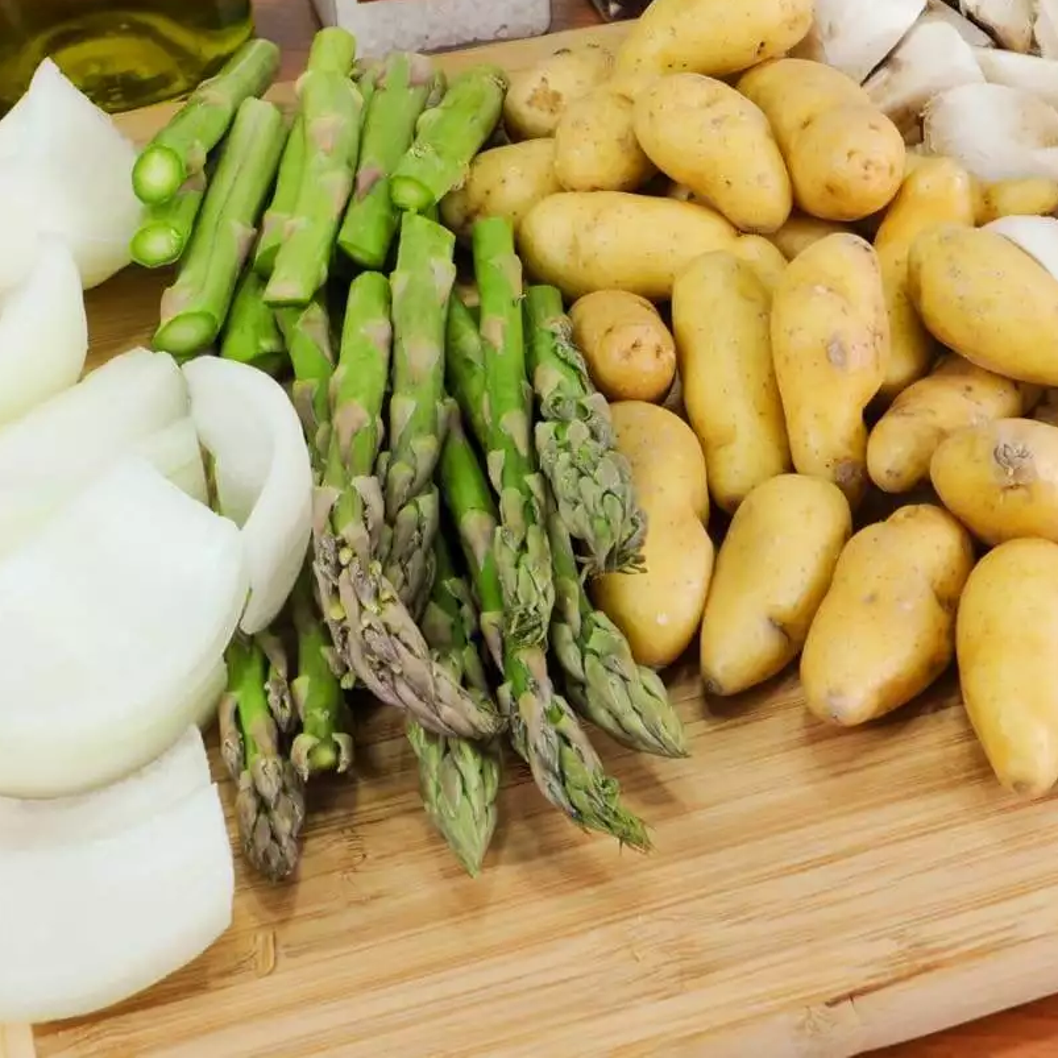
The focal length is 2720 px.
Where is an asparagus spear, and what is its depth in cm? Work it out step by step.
Pixel: (357, 542)
Endpoints: (353, 285), (430, 727)
Span in the image = √((430 − 353)² + (727 − 285)²) = 449 px
Actual span ≈ 7.8 cm
Distance from the camera = focal length × actual span ÷ span in the image = 2720 × 7.8 ÷ 449 = 47.3 cm
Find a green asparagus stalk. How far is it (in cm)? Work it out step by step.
Pixel: (511, 436)
Endpoints: (490, 218), (532, 643)
Span in the image = √((532 − 490)² + (643 − 218)²) = 427 px
Actual span ≈ 8.0 cm
Distance from the camera = focal length × actual span ÷ span in the image = 2720 × 8.0 ÷ 427 = 51.0 cm
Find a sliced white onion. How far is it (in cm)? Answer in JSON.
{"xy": [45, 892], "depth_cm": 44.6}
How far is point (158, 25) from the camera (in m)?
0.64
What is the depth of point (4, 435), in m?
0.51
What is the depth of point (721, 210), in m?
0.57
